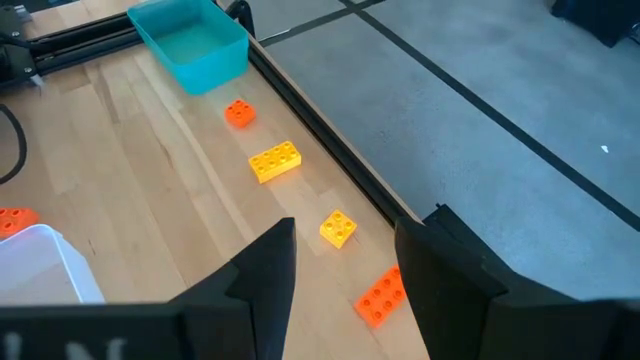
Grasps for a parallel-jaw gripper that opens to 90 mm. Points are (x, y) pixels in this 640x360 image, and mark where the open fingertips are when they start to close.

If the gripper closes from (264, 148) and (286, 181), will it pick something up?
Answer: Yes

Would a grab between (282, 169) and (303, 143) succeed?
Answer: No

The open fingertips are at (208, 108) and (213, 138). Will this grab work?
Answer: No

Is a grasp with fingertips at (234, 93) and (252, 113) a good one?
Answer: No

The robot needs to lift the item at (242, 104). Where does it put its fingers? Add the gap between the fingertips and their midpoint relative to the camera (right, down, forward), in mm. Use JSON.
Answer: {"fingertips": [[220, 114], [261, 120]], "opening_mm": 64, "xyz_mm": [-122, -95, 496]}

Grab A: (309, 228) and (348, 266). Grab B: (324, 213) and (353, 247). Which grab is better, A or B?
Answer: B

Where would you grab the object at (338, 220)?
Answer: [[320, 216], [354, 245]]

